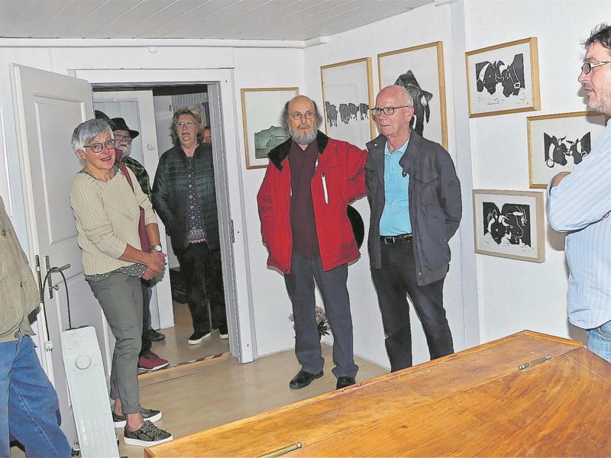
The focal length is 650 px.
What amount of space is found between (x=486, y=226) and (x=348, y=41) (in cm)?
168

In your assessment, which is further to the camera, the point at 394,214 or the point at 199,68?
the point at 199,68

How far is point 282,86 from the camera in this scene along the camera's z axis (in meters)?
4.81

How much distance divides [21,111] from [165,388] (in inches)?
81.0

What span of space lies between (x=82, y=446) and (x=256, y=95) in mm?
2616

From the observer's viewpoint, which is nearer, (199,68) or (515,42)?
(515,42)

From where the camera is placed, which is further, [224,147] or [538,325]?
[224,147]

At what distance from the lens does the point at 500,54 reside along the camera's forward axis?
10.7 feet

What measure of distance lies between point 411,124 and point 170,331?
298 centimetres

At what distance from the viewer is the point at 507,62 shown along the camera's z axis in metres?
3.24

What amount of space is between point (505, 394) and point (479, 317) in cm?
205

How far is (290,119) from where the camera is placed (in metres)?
4.03

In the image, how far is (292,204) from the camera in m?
4.02

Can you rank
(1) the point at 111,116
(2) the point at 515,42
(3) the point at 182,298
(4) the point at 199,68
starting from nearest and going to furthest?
(2) the point at 515,42 < (4) the point at 199,68 < (1) the point at 111,116 < (3) the point at 182,298

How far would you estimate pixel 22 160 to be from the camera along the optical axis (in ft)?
10.4

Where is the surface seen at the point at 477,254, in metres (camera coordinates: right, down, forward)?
(0.95, 0.14, 3.60)

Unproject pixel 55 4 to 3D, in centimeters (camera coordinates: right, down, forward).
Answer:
(-120, -108, 316)

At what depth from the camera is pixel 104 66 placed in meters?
4.23

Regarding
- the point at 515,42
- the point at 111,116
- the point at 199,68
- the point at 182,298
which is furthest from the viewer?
the point at 182,298

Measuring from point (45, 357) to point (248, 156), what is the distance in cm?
196

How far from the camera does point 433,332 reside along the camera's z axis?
3.54 m

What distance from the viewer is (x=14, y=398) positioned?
8.62 ft

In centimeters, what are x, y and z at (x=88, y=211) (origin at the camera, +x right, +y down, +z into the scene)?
(-110, -9, 332)
